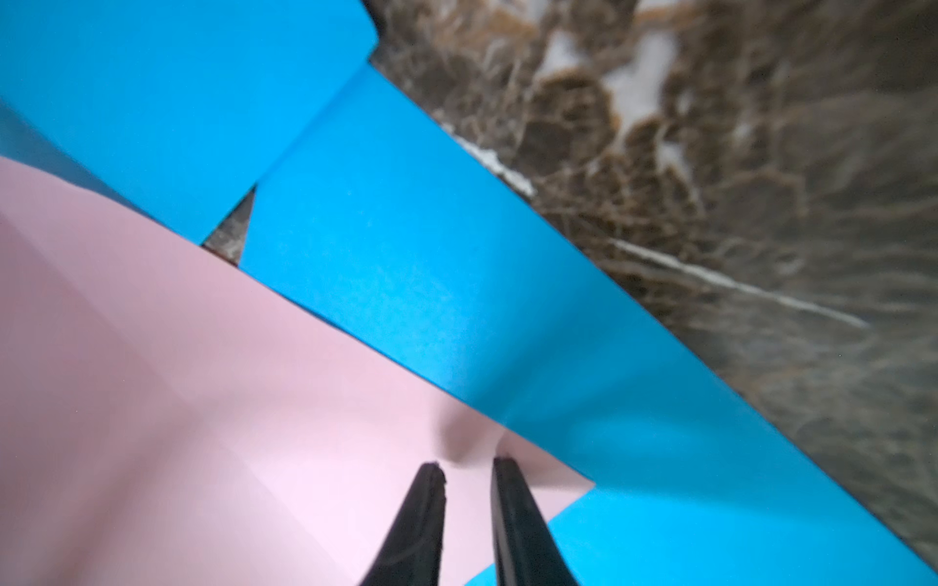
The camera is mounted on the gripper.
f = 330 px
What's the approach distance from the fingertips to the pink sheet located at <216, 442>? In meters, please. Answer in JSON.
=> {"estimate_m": 0.020}
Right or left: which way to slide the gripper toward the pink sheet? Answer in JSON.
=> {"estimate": "left"}
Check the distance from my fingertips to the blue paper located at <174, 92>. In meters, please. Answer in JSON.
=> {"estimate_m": 0.110}
